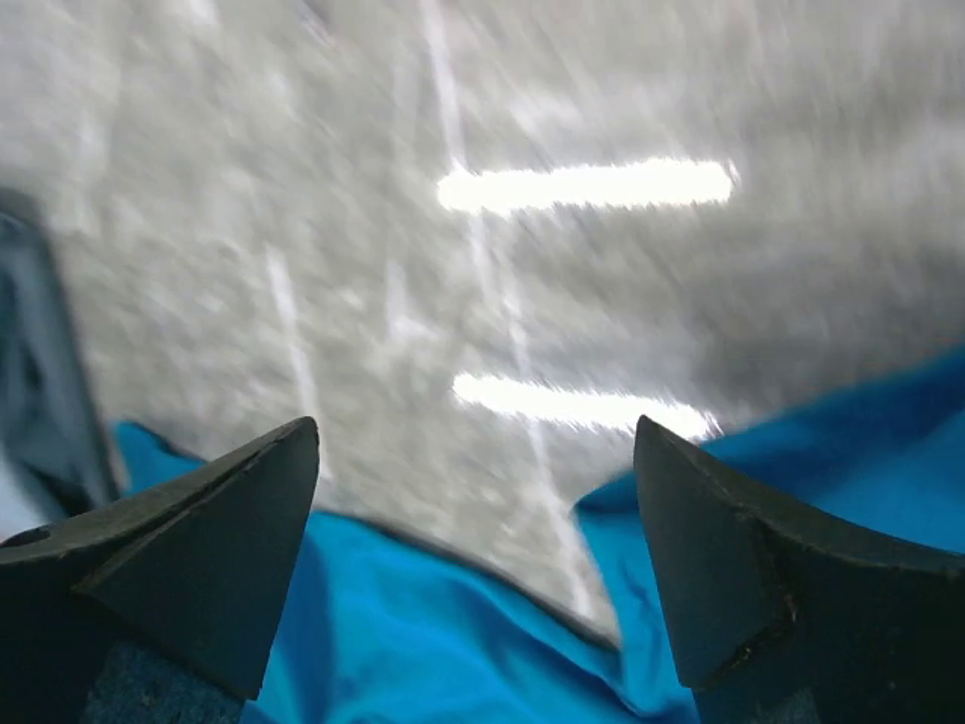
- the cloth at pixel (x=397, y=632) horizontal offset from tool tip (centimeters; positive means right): -3.8
